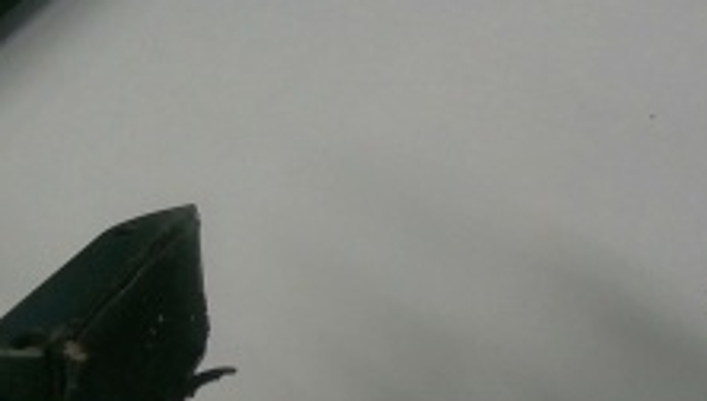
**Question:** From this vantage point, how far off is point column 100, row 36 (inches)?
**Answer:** Estimated at 11.9 in.

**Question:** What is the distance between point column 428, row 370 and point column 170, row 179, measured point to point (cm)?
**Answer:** The distance is about 11.7 cm.

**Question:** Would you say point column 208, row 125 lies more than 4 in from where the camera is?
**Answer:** yes

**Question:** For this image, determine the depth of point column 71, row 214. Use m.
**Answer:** Point column 71, row 214 sits about 0.249 m away.

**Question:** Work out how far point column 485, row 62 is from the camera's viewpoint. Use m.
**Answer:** It's 0.248 m away.

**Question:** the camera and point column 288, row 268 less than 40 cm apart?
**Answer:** yes

